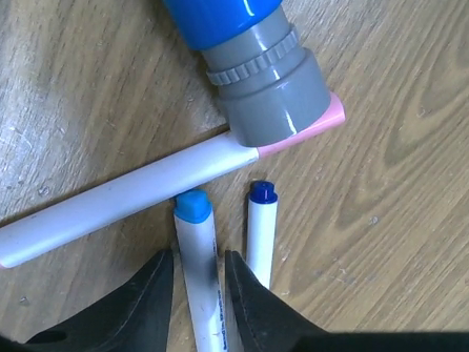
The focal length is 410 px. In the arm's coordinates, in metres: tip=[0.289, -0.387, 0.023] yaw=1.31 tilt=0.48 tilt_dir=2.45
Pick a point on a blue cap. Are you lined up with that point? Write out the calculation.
Blue cap: pixel (192, 204)
Spot straight below the gripper: (197, 258)
Gap right in the picture: about -0.001 m
Gap up in the picture: about 0.024 m
Picture right, in the arm's axes = (cos(yaw), sin(yaw)) = (cos(1.31), sin(1.31)) = (0.258, 0.966)
Picture up, in the arm's axes = (-sin(yaw), cos(yaw)) = (-0.966, 0.258)
Move = gap right * picture right + gap up * picture up = -0.001 * (0.258, 0.966) + 0.024 * (-0.966, 0.258) = (-0.023, 0.005) m
Target = tip + move = (0.289, -0.387) + (-0.023, 0.005) = (0.266, -0.382) m
Length of the move = sqrt((-0.023)^2 + 0.005^2) = 0.024 m
Lined up (within 0.02 m)? 0.024 >= 0.02, so no
